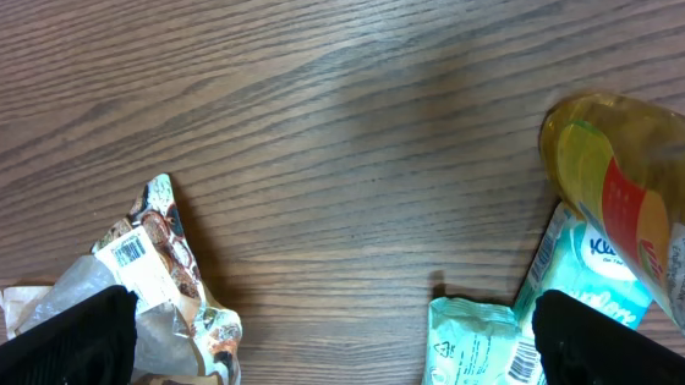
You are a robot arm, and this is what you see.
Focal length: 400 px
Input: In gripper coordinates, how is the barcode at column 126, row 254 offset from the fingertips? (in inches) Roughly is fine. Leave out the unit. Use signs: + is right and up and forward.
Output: -5, -3, 5
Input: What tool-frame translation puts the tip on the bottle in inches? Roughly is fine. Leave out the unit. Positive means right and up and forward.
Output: 4, 1, 2
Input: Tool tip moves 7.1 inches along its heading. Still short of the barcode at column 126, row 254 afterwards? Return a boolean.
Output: false
